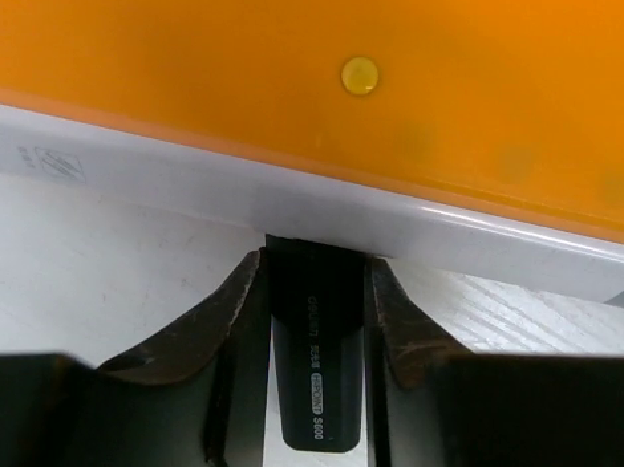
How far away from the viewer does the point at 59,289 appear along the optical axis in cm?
16.8

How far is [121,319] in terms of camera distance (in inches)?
6.62

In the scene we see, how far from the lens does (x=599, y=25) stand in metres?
0.11

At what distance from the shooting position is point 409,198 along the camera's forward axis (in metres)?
0.12

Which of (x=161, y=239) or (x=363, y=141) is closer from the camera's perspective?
(x=363, y=141)

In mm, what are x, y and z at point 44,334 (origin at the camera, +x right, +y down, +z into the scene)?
(-87, 33, 175)

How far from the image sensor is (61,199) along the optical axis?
15.8 cm

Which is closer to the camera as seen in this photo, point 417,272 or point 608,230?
point 608,230

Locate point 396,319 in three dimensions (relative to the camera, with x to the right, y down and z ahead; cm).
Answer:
(1.6, 1.6, 9.7)

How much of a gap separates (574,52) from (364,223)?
6.2 centimetres

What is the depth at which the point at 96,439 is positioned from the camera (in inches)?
1.83

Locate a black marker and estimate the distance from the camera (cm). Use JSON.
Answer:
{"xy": [316, 353], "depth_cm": 14.6}

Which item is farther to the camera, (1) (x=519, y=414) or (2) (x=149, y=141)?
(2) (x=149, y=141)

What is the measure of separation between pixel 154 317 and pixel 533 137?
0.399 ft

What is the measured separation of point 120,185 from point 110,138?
15 mm

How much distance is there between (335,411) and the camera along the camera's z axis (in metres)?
0.15

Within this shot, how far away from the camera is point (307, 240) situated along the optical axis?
138 mm

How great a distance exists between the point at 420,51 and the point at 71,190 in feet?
0.35
